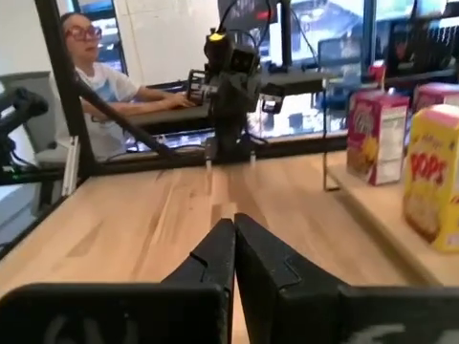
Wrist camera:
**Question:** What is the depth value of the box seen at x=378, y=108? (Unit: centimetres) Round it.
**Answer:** approximately 41 cm

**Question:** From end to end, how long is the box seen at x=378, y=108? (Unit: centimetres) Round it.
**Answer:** approximately 13 cm

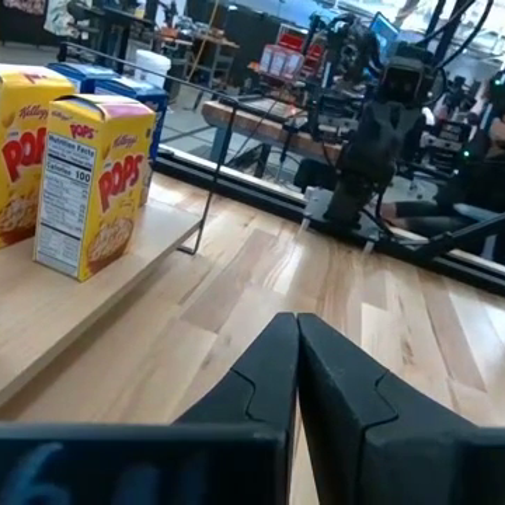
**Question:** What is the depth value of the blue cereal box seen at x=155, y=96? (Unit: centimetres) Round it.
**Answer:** approximately 44 cm

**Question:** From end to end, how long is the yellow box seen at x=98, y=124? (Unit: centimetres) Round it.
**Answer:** approximately 13 cm

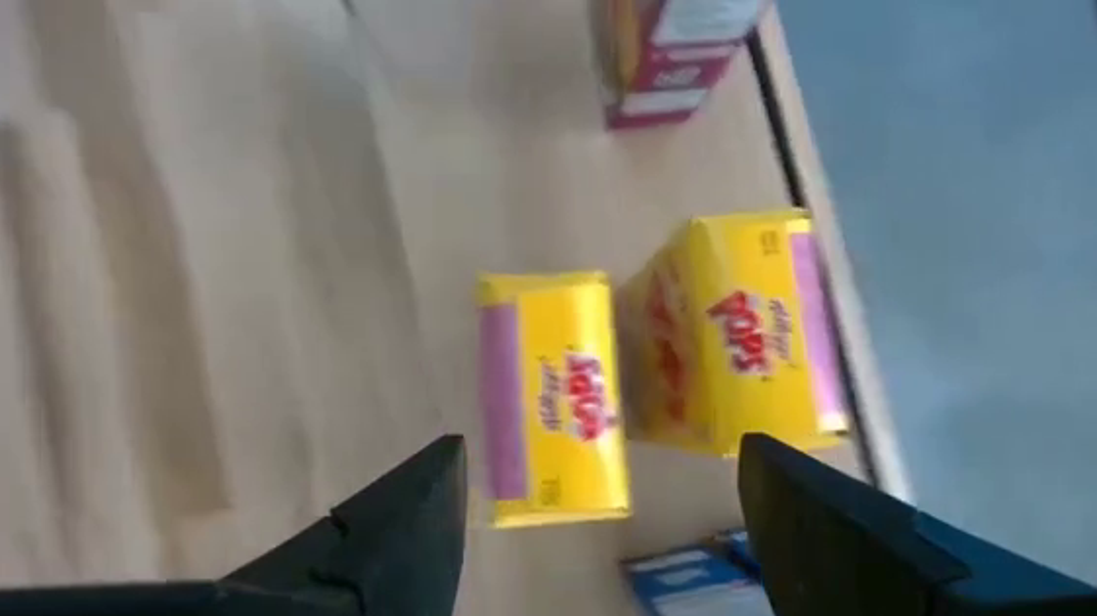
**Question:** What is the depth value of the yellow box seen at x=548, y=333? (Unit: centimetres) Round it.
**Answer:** approximately 17 cm

